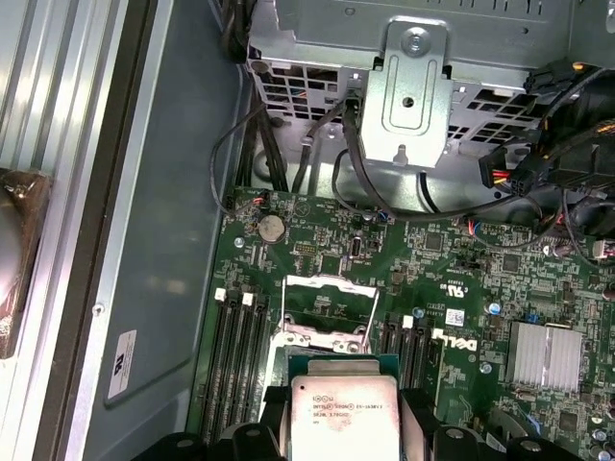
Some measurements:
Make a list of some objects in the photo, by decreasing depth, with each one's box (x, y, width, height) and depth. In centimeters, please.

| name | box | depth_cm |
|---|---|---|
| brown plastic package | [0, 168, 52, 191] | 32.3 |
| black cable | [419, 172, 21, 41] | 29.4 |
| black cable | [291, 99, 54, 94] | 28.9 |
| black cable | [209, 104, 55, 111] | 28.9 |
| silver metal bracket | [281, 275, 98, 72] | 28.7 |
| green computer motherboard | [187, 192, 428, 267] | 28.1 |
| black cable | [332, 150, 190, 73] | 28.0 |
| black cable | [561, 189, 54, 80] | 27.3 |
| black cable | [342, 105, 53, 112] | 22.8 |
| silver metal bracket | [360, 21, 93, 146] | 21.3 |
| black cable | [539, 68, 70, 60] | 19.9 |

